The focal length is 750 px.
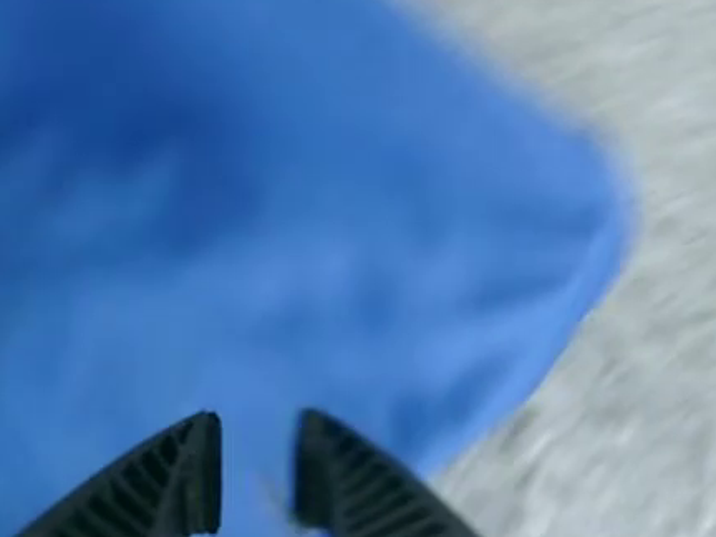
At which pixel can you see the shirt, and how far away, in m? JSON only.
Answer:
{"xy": [186, 196], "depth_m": 0.221}

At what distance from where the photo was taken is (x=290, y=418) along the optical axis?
215 millimetres

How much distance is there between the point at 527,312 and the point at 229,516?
0.107 metres

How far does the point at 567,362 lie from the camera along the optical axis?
0.799 feet

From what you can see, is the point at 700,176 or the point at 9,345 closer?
the point at 9,345

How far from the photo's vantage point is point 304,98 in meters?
0.235

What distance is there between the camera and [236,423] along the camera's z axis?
21.1 cm

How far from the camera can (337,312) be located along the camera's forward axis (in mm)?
223

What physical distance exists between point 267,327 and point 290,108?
6.9 cm

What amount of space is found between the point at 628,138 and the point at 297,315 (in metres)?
0.127

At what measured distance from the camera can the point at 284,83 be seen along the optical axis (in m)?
0.235

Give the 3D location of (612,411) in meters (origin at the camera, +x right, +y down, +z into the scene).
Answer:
(0.079, 0.045, 0.244)

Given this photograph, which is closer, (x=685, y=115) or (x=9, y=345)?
(x=9, y=345)

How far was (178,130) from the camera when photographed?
225mm

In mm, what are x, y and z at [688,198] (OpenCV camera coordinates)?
(109, -23, 262)

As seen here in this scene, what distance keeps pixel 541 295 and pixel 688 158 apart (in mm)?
75

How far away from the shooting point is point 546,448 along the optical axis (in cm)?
23.7
